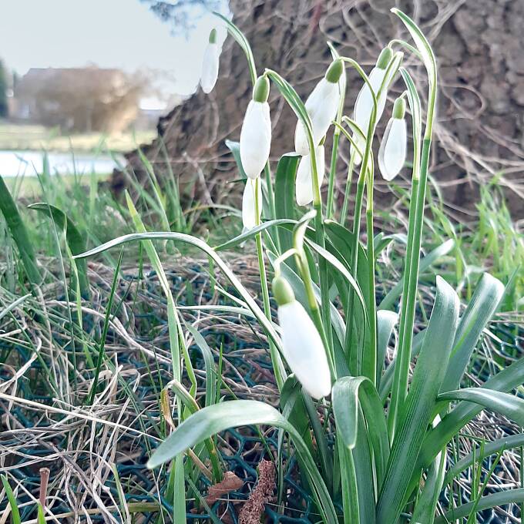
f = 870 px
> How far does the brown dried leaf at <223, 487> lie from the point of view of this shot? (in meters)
It's about 0.258m away.
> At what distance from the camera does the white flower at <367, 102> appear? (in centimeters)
Its depth is about 25.4cm.
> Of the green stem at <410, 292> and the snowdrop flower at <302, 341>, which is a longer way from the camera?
I think the green stem.
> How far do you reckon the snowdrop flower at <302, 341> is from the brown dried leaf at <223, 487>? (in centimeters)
~8.6cm
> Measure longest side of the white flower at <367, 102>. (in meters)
Maybe 0.035m.
